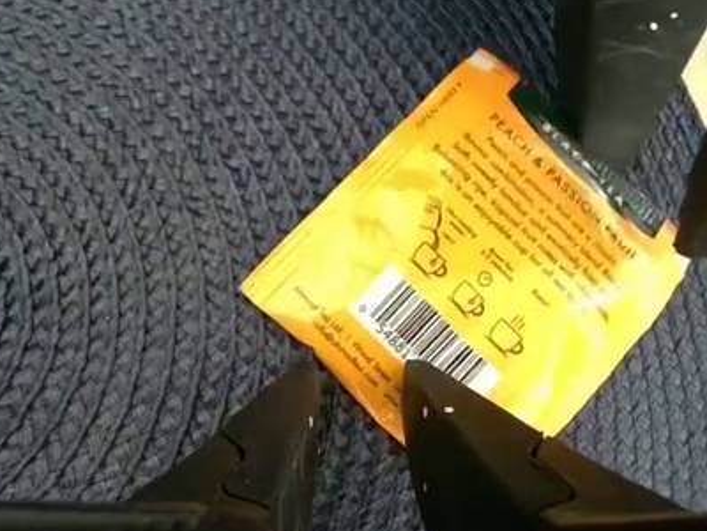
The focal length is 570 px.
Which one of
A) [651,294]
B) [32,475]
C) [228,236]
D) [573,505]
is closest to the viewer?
[573,505]

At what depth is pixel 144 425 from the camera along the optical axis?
0.100 meters

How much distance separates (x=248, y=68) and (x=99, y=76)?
0.030 m

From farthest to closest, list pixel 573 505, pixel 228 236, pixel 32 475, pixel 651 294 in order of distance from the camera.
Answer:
pixel 651 294
pixel 228 236
pixel 32 475
pixel 573 505

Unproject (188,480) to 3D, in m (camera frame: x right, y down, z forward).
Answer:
(-0.018, 0.023, 0.060)

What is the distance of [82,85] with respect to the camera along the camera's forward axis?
10.8 centimetres

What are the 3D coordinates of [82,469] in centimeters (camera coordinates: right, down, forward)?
(-4.8, 3.6, 9.6)

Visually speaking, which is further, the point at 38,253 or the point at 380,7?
the point at 380,7

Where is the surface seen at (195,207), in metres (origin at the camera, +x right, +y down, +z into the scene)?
(-0.032, -0.012, 0.113)

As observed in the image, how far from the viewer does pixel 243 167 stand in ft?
0.385

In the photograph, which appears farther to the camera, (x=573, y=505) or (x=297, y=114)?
(x=297, y=114)

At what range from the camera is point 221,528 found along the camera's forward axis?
0.139 feet

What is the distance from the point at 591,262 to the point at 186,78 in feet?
0.311

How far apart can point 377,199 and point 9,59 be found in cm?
7.9

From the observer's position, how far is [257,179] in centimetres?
11.9

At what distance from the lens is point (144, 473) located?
3.88 inches

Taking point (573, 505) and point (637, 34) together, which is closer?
point (573, 505)

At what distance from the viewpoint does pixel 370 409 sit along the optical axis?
11.3 centimetres

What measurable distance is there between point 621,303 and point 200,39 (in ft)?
0.349

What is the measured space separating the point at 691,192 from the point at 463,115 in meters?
0.048

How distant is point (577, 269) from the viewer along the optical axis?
0.130 meters

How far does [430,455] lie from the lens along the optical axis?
0.286 ft

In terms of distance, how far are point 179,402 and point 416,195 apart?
0.065 metres
